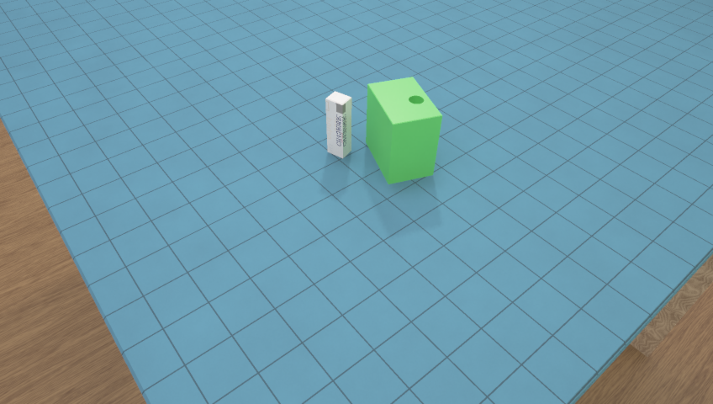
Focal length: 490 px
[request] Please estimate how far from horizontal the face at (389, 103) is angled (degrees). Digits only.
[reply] 0
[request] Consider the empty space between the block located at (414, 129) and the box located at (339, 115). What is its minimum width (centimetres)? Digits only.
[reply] 1.7
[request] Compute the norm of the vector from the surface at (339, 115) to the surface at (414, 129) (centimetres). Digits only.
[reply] 6.8
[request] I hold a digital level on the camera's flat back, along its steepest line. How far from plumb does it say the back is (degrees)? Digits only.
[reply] 44
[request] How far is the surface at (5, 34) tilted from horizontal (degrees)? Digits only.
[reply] 0
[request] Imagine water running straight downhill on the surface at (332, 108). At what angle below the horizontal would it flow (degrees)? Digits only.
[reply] 90
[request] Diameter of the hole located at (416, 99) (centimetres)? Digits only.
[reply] 1.3
